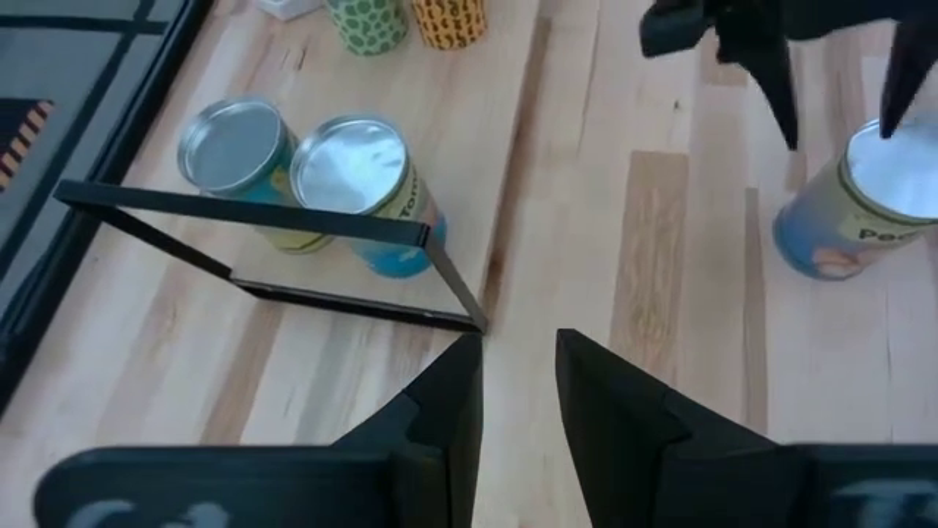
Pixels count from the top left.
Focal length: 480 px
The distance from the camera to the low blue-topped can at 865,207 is 26.5 centimeters.
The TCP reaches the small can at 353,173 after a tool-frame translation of 7.8 centimeters to the left, 1.4 centimeters up and 17.2 centimeters forward.
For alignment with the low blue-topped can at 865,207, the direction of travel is right.
